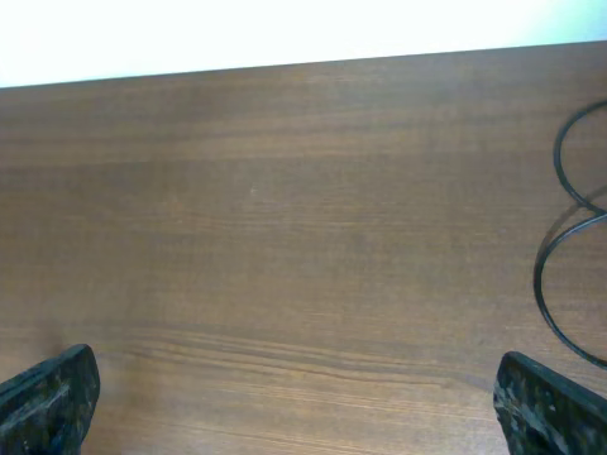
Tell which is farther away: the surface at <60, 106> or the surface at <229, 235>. The surface at <60, 106>
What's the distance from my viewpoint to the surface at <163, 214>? 56.1 cm
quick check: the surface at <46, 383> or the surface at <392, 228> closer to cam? The surface at <46, 383>
